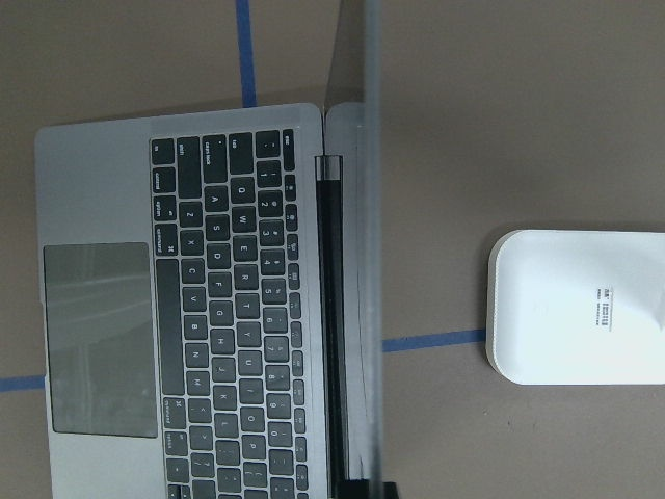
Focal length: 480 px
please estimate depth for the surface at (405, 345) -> About 37.7 cm.
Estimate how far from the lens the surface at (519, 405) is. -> About 38.6 cm from the camera.
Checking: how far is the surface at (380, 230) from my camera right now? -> Estimated at 36.6 cm.
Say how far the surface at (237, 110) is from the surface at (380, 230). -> I get 13.8 cm.
